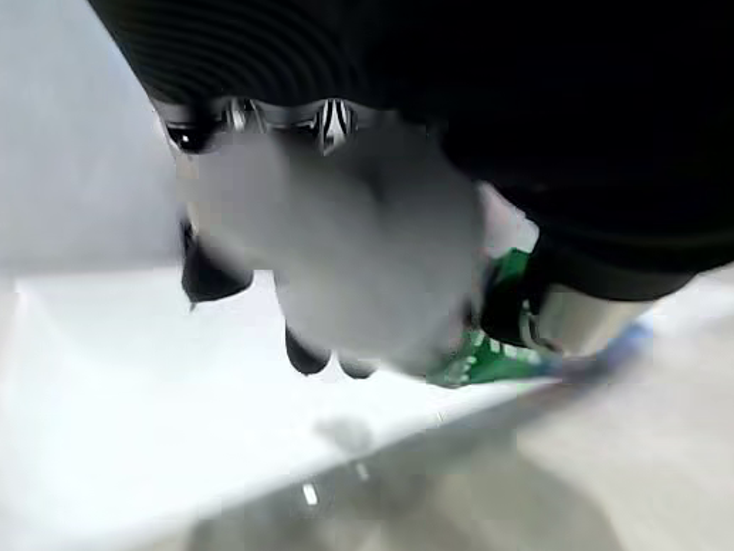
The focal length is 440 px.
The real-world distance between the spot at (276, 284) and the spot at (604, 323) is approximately 67 mm.
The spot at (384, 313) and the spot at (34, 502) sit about 112 mm from each other.
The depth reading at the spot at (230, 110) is 82 mm.
